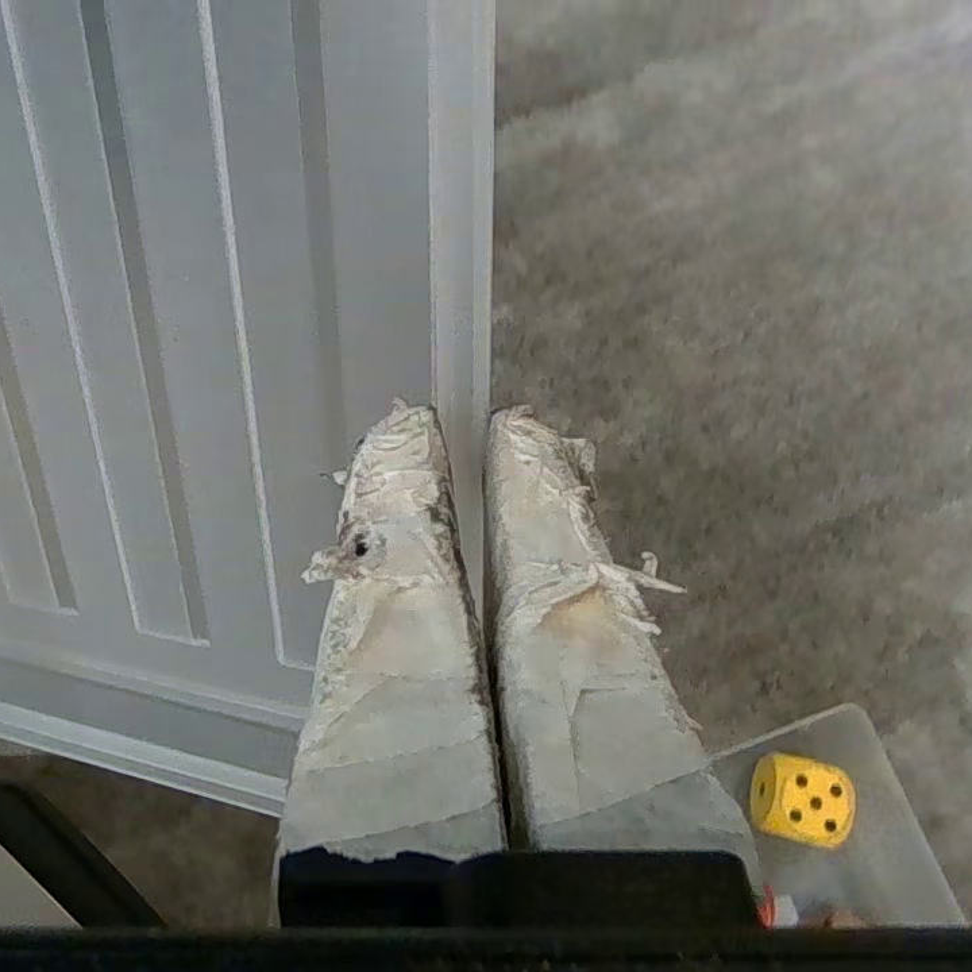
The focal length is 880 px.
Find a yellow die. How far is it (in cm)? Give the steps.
Position in the image: (801, 787)
Endpoints: (792, 840), (812, 760)
Span in the image = sqrt((812 - 792)^2 + (840 - 760)^2) = 82 px
True span ≈ 5.1 cm
Distance from the camera = focal length * true span / span in the image = 880 * 5.1 / 82 = 54.7 cm
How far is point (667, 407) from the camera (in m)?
0.685
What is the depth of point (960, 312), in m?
0.695
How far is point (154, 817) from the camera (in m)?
0.624
